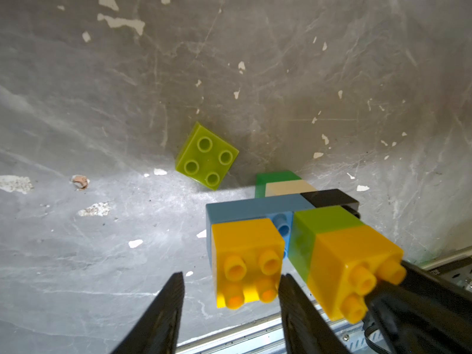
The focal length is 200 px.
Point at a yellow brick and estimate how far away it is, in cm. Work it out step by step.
Position in the image: (247, 247)
Endpoints: (212, 267), (282, 260)
Size in the image = √((282 − 212)² + (267 − 260)²) = 70 px
Actual size ≈ 3.2 cm
Distance from the camera = focal length × actual size / size in the image = 200 × 3.2 / 70 = 9.1 cm
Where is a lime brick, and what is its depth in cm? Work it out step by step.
Position in the image: (206, 157)
Endpoints: (184, 144), (228, 169)
Size in the image = √((228 − 184)² + (169 − 144)²) = 51 px
Actual size ≈ 3.3 cm
Distance from the camera = focal length × actual size / size in the image = 200 × 3.3 / 51 = 12.9 cm
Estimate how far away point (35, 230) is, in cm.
13.6
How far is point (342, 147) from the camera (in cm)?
17.9
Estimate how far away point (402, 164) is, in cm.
20.7
